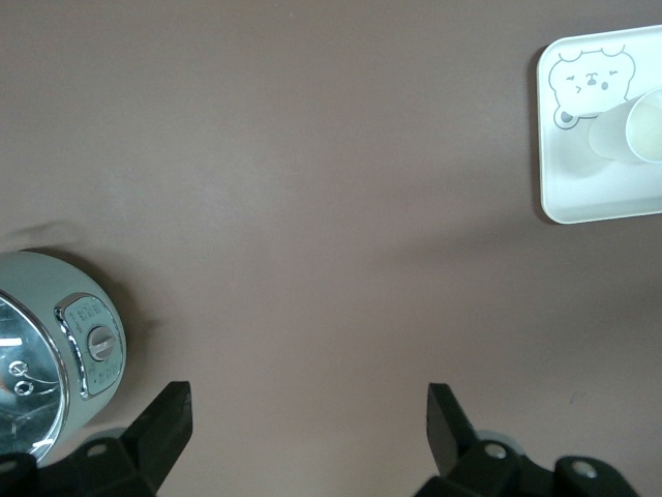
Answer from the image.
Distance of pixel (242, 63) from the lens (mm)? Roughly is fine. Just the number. 491
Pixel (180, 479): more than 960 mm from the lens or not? No.
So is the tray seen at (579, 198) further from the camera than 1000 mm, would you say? No.
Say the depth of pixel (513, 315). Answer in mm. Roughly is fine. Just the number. 538
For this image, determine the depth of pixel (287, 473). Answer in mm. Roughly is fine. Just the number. 584
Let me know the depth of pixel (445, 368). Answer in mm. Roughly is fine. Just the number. 552
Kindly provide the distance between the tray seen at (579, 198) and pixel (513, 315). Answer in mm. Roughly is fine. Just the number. 172
